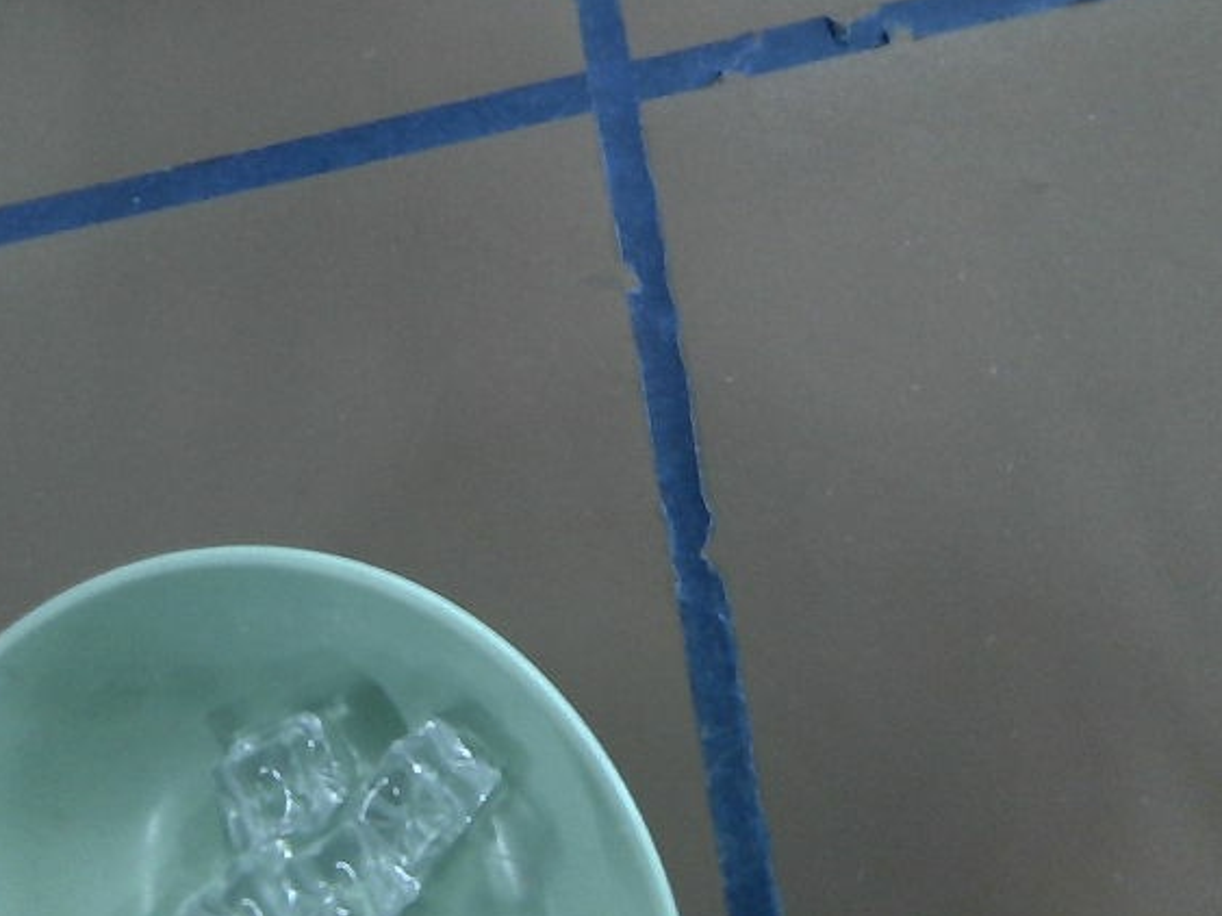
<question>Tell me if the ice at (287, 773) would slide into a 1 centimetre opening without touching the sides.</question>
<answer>no</answer>
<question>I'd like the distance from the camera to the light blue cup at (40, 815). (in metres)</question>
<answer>The camera is 0.18 metres from the light blue cup at (40, 815).</answer>
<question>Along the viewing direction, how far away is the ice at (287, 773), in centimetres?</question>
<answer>19 centimetres.</answer>
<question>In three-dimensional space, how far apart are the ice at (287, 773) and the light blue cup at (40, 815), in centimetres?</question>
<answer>They're about 4 centimetres apart.</answer>
